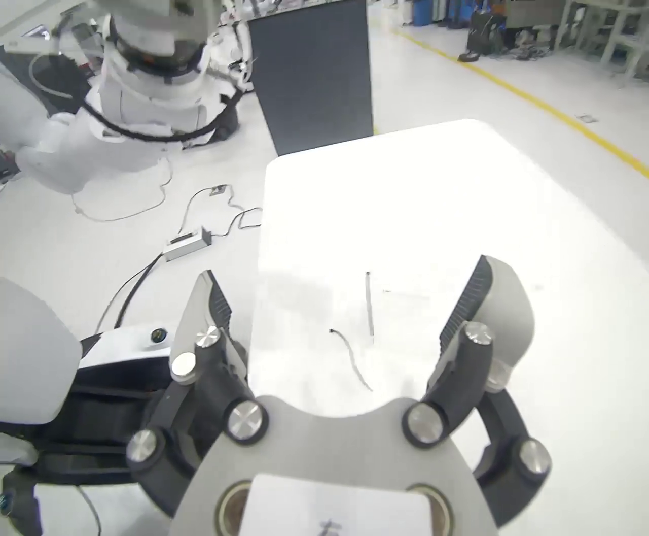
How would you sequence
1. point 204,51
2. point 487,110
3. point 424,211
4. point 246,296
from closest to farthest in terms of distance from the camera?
1. point 204,51
2. point 424,211
3. point 246,296
4. point 487,110

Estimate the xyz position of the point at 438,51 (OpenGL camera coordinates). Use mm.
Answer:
(1595, 3168, -3576)

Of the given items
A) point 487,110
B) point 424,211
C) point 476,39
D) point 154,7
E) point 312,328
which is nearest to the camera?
point 154,7

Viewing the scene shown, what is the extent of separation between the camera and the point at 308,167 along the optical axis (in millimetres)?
602

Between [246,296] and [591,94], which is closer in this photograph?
[246,296]

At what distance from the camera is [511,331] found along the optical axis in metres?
0.075

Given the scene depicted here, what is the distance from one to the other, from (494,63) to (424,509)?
14.261ft

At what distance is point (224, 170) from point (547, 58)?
13.658 ft

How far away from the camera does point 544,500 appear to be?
0.202 metres

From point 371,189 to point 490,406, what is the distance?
488 mm

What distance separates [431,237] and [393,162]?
0.245 metres

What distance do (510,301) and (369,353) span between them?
0.258 meters

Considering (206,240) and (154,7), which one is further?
(206,240)

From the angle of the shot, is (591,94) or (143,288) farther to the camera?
(591,94)

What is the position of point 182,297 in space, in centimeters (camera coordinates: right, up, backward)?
(-79.6, -20.7, -124.2)

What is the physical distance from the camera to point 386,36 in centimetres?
429.9

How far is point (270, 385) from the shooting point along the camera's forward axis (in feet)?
0.987

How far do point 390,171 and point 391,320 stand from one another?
0.356m

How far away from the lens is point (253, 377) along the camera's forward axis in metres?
0.309

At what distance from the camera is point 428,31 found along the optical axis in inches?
169.46

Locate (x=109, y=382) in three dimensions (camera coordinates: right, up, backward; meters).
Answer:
(-0.678, -0.375, -0.667)

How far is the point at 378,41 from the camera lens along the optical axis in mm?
4160

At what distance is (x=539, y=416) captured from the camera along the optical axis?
0.245 metres
